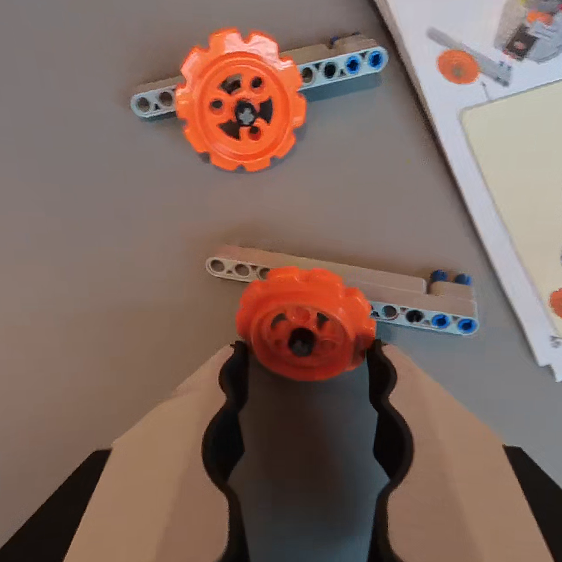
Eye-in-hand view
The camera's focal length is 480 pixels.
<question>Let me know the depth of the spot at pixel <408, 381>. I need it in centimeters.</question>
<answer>Relative to the camera, the spot at pixel <408, 381> sits at a depth of 10.8 centimeters.</answer>
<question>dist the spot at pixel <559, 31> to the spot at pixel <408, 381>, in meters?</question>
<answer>From the spot at pixel <559, 31> to the spot at pixel <408, 381> it is 0.159 meters.</answer>
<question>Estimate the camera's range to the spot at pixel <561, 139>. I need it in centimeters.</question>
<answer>In camera coordinates, the spot at pixel <561, 139> has a depth of 18.3 centimeters.</answer>
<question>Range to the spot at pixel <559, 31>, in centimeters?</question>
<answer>The camera is separated from the spot at pixel <559, 31> by 19.6 centimeters.</answer>
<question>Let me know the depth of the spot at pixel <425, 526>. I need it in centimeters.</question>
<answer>The depth of the spot at pixel <425, 526> is 6.8 centimeters.</answer>
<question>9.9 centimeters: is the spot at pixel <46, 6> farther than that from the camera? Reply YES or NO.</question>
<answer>YES</answer>
